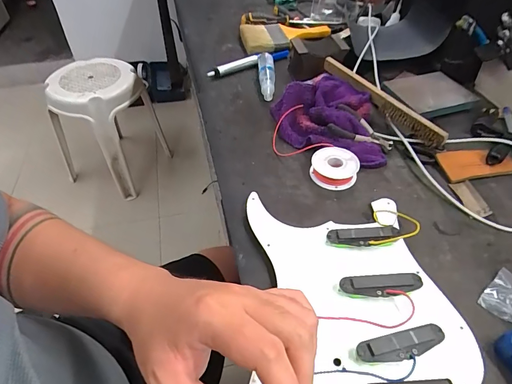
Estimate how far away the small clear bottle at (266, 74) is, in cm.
61.6
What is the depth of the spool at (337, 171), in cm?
46.6
